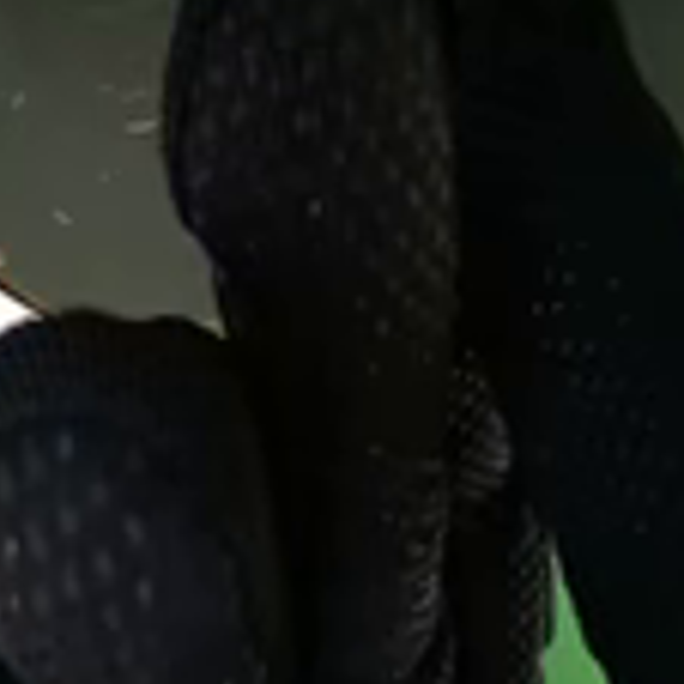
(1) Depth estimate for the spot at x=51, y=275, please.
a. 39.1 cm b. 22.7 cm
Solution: b. 22.7 cm
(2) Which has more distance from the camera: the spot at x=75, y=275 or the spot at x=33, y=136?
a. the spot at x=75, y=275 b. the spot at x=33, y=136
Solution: a. the spot at x=75, y=275
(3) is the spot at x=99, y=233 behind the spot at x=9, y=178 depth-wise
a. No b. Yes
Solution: b. Yes
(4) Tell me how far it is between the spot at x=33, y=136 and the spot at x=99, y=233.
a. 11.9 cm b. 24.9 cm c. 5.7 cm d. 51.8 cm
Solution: c. 5.7 cm
